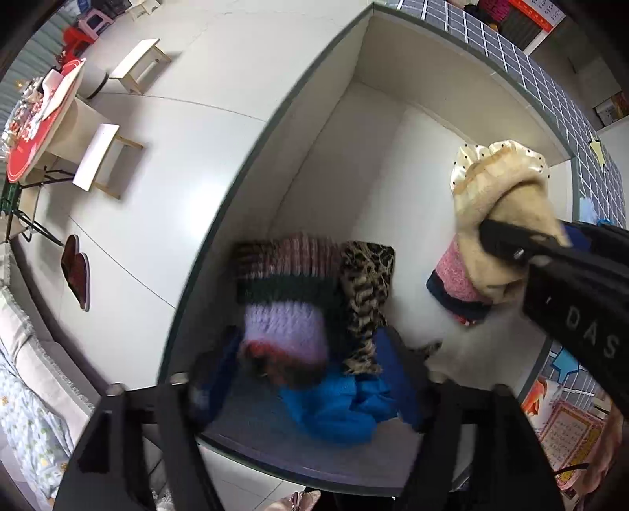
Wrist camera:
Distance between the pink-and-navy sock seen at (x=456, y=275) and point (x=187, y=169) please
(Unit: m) 0.166 m
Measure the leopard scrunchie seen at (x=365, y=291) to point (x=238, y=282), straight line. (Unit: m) 0.072 m
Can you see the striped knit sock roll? Yes
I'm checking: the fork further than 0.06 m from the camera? I can't answer that: there isn't a fork in the photo.
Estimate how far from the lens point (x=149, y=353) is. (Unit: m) 0.085 m
